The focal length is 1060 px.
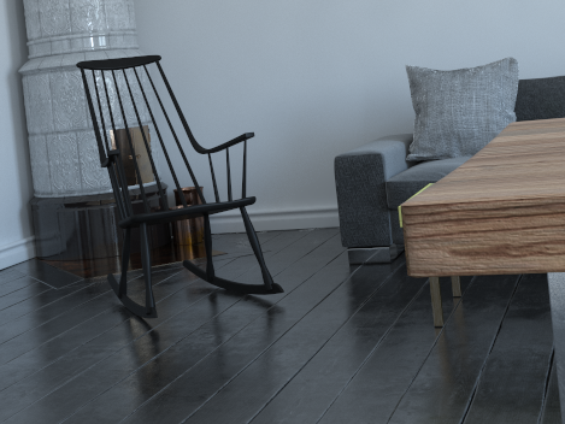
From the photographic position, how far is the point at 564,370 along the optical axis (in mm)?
1143

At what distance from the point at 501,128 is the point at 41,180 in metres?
2.44

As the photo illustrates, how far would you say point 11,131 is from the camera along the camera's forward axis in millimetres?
5706

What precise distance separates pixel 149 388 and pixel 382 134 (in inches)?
116

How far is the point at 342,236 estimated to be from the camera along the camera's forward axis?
184 inches

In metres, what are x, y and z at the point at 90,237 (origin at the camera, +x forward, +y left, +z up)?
(5.56, 1.00, -0.13)

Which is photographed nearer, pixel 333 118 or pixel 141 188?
pixel 141 188

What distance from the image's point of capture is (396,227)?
459cm

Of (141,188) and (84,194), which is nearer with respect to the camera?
(141,188)

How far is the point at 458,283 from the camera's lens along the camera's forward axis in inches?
151

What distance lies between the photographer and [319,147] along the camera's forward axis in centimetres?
584

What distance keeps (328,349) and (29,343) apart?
1.13m

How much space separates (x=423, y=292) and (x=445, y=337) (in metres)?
0.69

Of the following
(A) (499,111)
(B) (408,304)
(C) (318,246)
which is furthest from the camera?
(C) (318,246)

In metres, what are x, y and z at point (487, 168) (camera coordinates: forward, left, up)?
(1.18, -0.23, 0.05)

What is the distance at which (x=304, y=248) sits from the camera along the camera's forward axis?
17.2 ft

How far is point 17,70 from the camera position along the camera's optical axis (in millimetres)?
5788

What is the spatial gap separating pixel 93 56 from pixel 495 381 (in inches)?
131

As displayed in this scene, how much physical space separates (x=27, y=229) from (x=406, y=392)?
3494 mm

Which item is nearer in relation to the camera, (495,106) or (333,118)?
(495,106)

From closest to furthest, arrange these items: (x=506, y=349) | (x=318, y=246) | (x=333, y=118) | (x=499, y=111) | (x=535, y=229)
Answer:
1. (x=535, y=229)
2. (x=506, y=349)
3. (x=499, y=111)
4. (x=318, y=246)
5. (x=333, y=118)

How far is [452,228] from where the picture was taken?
35.2 inches

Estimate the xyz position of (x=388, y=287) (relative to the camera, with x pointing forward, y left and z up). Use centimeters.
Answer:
(414, -40, -28)
